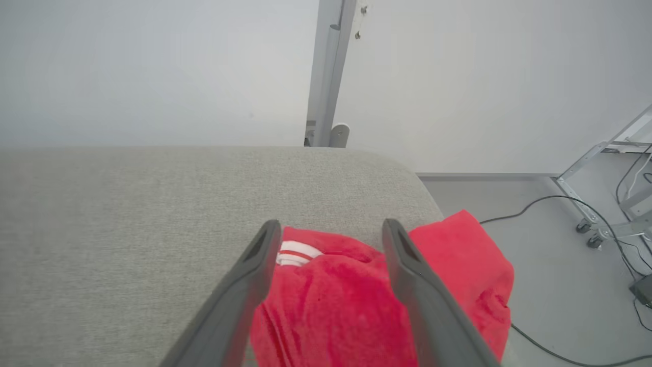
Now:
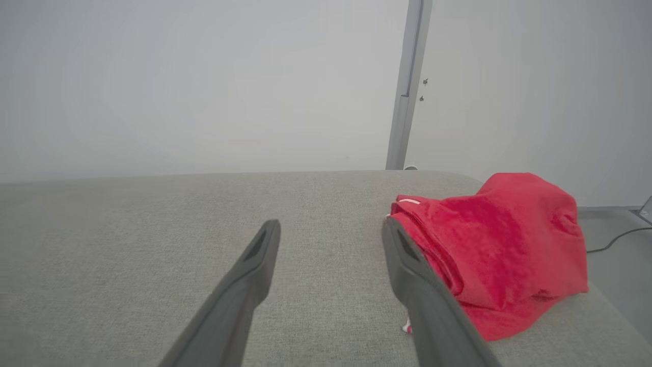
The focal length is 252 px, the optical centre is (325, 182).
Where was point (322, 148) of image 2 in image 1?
[215, 102]
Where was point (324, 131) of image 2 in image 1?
[216, 78]
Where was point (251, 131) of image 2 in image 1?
[93, 77]
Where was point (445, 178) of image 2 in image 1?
[368, 169]
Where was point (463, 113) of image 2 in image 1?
[405, 59]
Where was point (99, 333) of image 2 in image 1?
out of view
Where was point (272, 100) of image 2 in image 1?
[116, 27]
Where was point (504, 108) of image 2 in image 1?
[451, 57]
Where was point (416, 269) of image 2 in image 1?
on the gripper
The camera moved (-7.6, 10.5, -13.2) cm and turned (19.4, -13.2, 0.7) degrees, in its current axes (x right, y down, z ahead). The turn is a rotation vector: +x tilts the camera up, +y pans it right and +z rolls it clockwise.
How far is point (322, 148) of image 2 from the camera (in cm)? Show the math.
In image 1: (215, 102)
Lens distortion: small
With the camera's turn undone = (215, 102) rotated by (-19.4, 13.2, -0.7) degrees = (282, 193)
Parallax in y = 193 − 148 = 45 px
Pixels from centre = 193 − 182 = 11 px
Depth = (focal length × move down − pixels from centre × move ahead) / parallax = (252 × 10.5 − 11 × (-13.2)) / 45 = (2646 − (-145.2)) / 45 = 2791.2 / 45 = 62.0 cm
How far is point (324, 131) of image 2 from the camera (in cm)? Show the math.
In image 1: (216, 78)
Lens distortion: small
With the camera's turn undone = (216, 78) rotated by (-19.4, 13.2, -0.7) degrees = (285, 173)
Parallax in y = 173 − 131 = 42 px
Pixels from centre = 173 − 182 = -9 px
Depth = (focal length × move down − pixels from centre × move ahead) / parallax = (252 × 10.5 − (-9) × (-13.2)) / 42 = (2646 − 118.8) / 42 = 2527.2 / 42 = 60.2 cm
